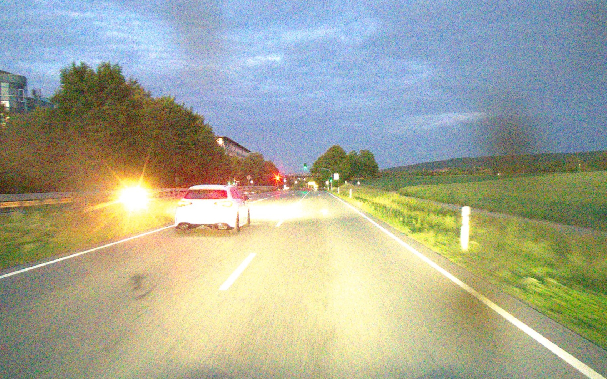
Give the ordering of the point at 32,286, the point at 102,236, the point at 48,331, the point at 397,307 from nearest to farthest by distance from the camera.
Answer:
1. the point at 48,331
2. the point at 397,307
3. the point at 32,286
4. the point at 102,236

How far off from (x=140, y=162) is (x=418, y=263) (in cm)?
6223

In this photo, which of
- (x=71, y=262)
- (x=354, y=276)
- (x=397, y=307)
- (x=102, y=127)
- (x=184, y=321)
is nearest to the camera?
(x=184, y=321)

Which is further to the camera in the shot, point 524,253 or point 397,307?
point 524,253

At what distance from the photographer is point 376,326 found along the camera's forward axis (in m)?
6.16

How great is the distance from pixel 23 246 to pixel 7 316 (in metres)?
6.04

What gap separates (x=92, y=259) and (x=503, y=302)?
7.61m

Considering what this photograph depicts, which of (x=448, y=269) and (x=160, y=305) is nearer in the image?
(x=160, y=305)

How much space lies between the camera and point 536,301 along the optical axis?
7.45 meters

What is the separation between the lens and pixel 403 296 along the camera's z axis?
25.6 feet

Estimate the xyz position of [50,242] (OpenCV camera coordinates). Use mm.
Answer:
(-5369, 1081, 12453)

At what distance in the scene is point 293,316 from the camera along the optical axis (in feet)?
22.0

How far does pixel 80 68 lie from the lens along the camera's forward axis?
186 feet

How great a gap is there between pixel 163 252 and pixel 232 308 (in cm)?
599

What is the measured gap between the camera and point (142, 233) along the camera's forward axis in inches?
668

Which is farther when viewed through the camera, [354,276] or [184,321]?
[354,276]

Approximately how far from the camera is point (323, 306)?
23.5ft

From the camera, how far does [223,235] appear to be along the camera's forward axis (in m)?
16.6

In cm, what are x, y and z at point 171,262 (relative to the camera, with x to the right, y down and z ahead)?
(-247, 130, 1090)

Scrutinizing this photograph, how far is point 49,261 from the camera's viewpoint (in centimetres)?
1101

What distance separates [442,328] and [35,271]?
6878mm

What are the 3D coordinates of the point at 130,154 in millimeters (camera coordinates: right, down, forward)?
(-17923, -3459, 60472)

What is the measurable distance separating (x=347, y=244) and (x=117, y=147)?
44.5m
